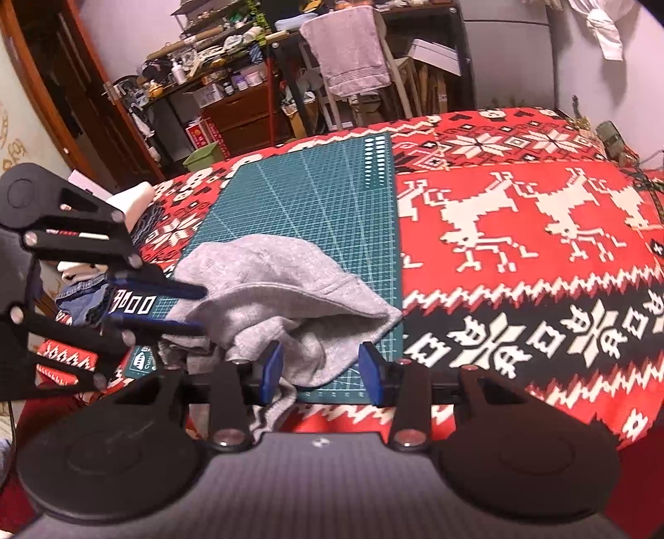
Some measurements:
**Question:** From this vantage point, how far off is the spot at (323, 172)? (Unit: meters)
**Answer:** 0.449 meters

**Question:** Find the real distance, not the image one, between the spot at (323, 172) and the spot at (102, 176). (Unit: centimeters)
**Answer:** 317.3 centimeters

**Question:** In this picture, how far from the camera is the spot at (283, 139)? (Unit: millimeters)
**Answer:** 1767 millimeters

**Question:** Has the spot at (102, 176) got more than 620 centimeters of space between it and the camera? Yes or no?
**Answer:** No

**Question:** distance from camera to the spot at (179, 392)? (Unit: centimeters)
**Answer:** 7.4 centimeters

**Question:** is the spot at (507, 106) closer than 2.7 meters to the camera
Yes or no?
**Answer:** Yes

